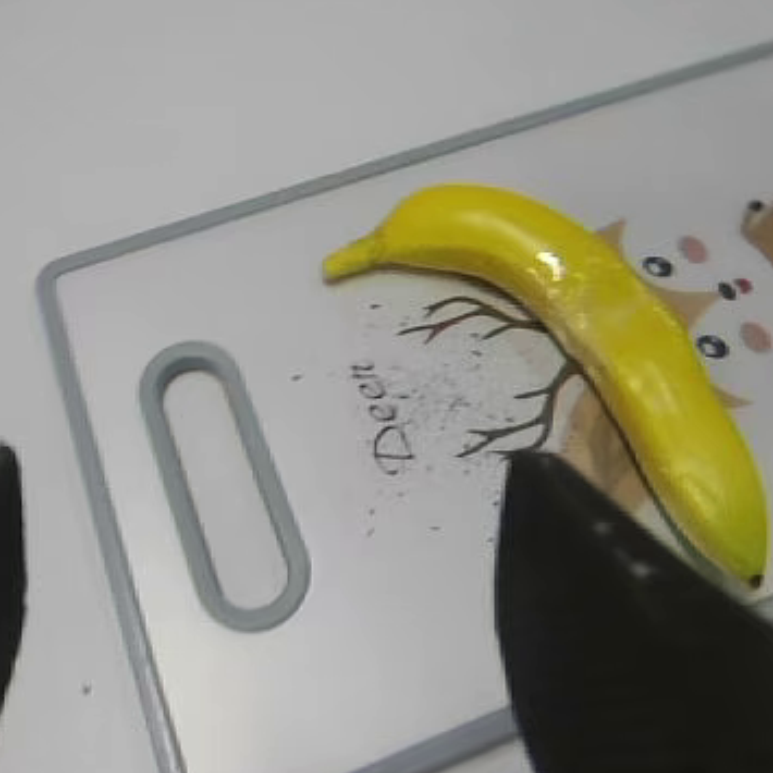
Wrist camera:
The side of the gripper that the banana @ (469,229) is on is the right.
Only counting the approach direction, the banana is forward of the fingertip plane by 288 millimetres.
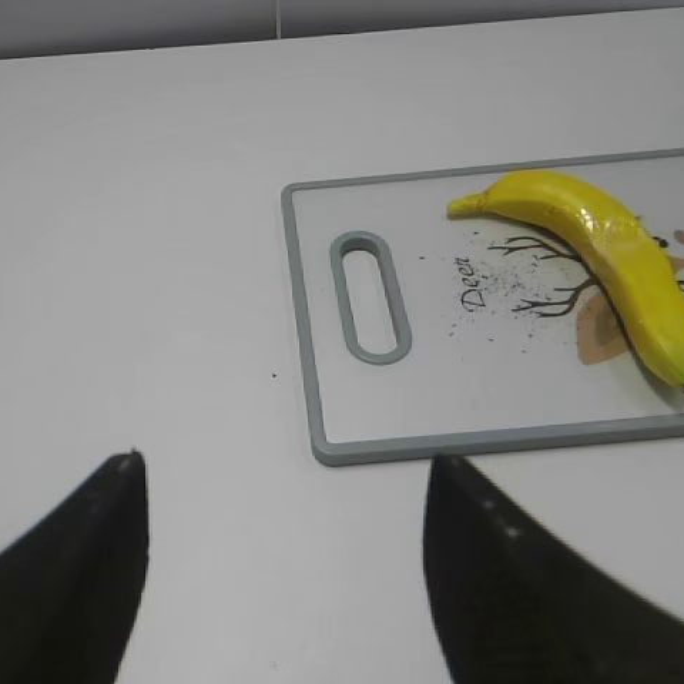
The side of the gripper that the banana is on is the right.
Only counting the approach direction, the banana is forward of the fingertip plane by 343 millimetres.
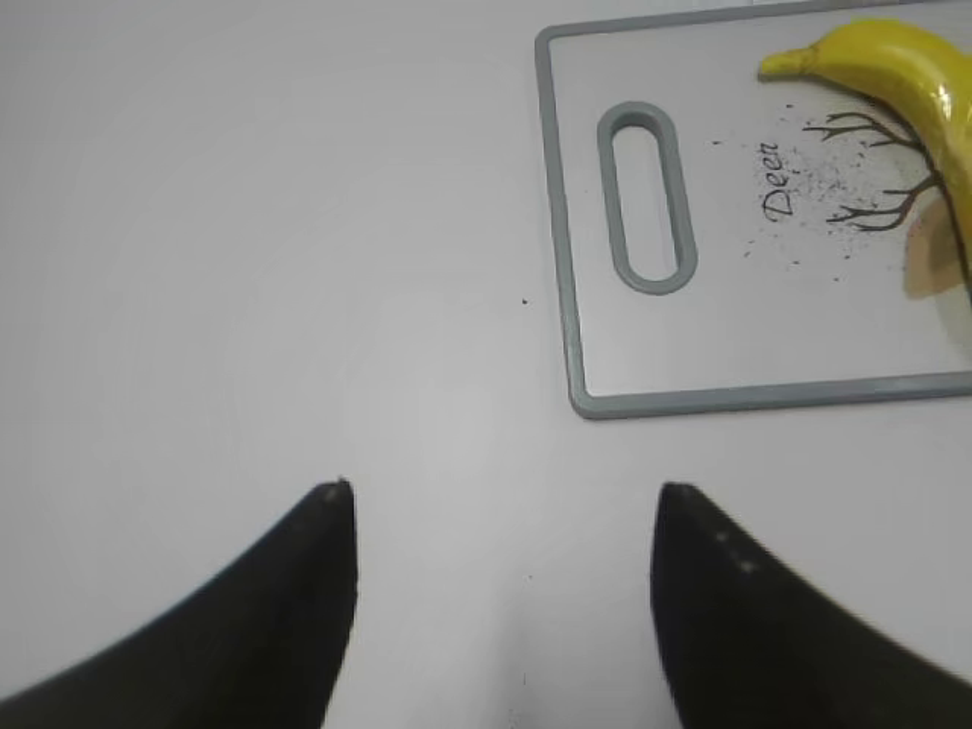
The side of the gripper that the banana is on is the right.
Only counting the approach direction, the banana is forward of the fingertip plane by 282 millimetres.
